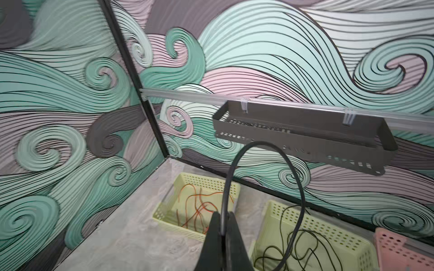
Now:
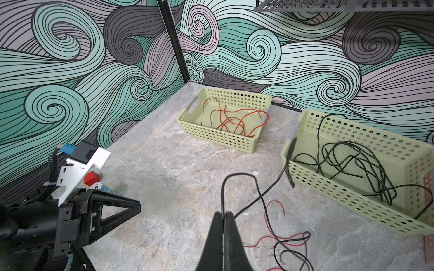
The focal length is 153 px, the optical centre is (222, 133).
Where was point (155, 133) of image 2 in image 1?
[130, 226]
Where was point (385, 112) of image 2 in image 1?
[333, 197]
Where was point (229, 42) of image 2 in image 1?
[202, 133]
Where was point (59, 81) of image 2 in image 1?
[32, 192]
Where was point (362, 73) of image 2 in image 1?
[309, 168]
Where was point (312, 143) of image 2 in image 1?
[277, 231]
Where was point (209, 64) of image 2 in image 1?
[186, 145]
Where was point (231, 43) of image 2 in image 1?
[204, 133]
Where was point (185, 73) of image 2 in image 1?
[164, 149]
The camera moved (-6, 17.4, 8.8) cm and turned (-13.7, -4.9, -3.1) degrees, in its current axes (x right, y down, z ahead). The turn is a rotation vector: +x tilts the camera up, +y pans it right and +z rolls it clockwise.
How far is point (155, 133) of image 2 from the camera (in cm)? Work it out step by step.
Match in image 1: (130, 226)
Lens distortion: small, but non-square pixels can throw off triangulation
Depth ≈ 62.8 cm
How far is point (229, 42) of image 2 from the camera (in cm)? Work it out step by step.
Match in image 1: (202, 133)
Lens distortion: small, but non-square pixels can throw off triangulation
Depth ≈ 63.2 cm
